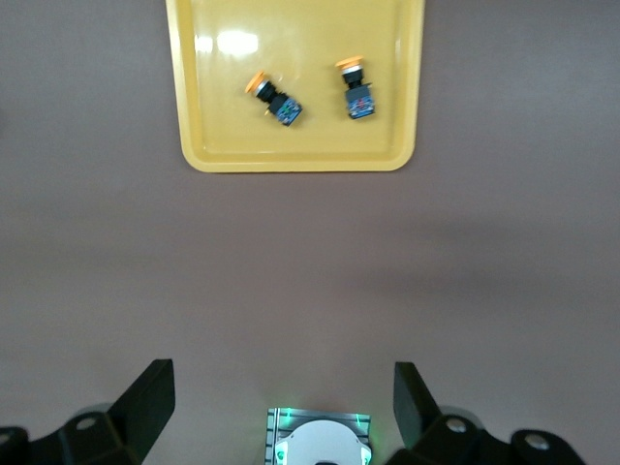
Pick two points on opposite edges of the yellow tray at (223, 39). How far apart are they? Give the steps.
Actual size ≈ 33.4 cm
Edge pixels: (175, 86), (418, 86)
Size in the image = 418 − 175 = 243 px
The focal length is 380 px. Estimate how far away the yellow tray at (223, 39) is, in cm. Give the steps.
Distance = focal length × actual size ÷ size in the image = 380 × 33.4 ÷ 243 = 52.2 cm
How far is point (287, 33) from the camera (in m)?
0.52
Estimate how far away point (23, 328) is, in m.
0.67
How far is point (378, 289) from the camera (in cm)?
63.2
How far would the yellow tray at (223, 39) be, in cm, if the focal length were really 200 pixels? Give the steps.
Distance = focal length × actual size ÷ size in the image = 200 × 33.4 ÷ 243 = 27.5 cm
